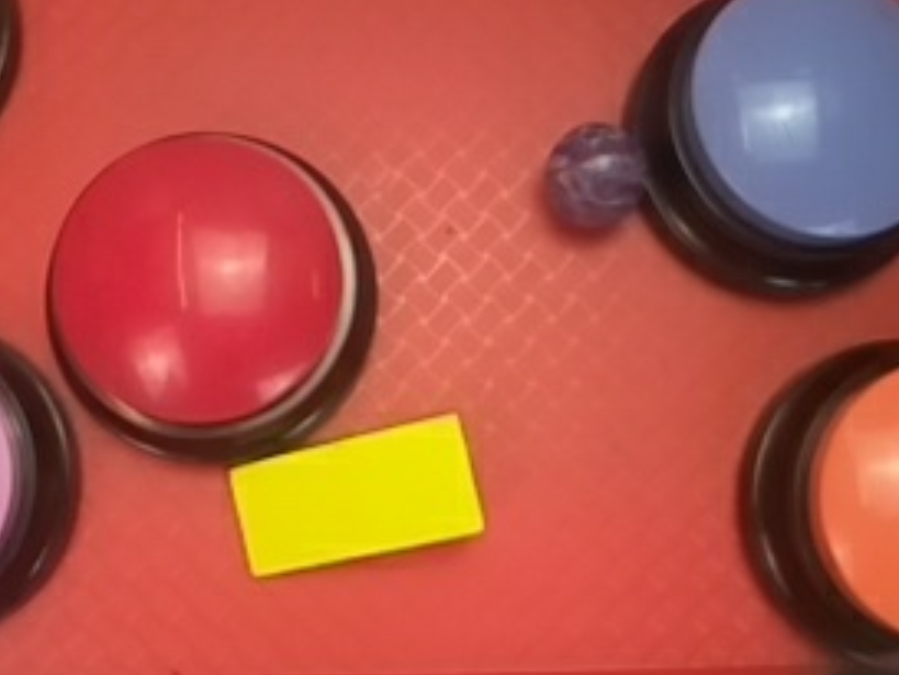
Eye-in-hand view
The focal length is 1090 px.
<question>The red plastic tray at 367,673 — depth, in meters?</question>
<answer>Depth: 0.29 m.</answer>
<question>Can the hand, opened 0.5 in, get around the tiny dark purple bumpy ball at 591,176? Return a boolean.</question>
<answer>False</answer>
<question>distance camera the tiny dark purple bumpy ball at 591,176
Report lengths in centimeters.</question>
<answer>Close to 28 cm.</answer>
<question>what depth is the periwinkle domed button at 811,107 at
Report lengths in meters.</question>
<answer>It's about 0.27 m away.</answer>
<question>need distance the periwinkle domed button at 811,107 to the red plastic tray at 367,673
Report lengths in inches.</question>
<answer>My estimate is 7 in.</answer>
